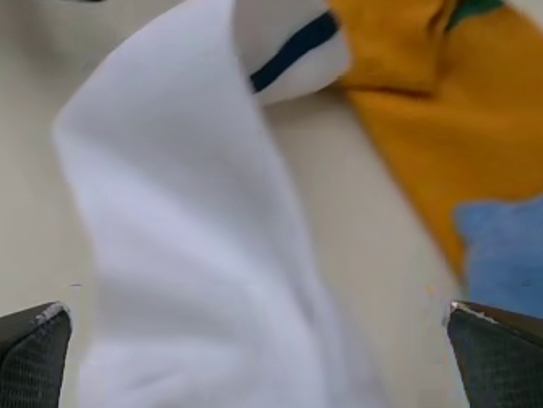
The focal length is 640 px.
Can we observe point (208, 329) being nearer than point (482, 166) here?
Yes

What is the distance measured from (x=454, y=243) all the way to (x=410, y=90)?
54mm

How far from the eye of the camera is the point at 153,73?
0.161 metres

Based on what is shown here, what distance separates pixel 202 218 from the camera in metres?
0.169

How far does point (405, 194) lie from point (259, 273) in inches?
2.47

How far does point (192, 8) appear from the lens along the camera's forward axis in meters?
0.159

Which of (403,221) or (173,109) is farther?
(403,221)

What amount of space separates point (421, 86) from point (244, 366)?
0.357ft

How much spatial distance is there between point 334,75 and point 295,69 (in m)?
0.018

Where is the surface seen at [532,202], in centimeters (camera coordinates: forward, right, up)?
(19.2, 7.5, 0.0)

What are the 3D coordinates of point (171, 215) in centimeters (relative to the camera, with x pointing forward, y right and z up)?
(17.0, -2.7, -0.3)

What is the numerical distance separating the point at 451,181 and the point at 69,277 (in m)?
0.119

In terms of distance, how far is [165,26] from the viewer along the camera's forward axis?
16.1 cm

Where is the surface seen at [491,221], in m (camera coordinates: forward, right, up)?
(0.189, 0.063, -0.006)

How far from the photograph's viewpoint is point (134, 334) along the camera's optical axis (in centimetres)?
16.9

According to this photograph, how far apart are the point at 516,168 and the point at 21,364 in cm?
16.5

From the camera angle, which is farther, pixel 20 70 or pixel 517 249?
pixel 20 70

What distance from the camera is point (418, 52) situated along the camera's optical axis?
0.215 m

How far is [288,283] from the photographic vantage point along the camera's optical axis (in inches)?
6.47

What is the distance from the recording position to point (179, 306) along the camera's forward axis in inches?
6.52

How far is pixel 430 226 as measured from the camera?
0.198 m
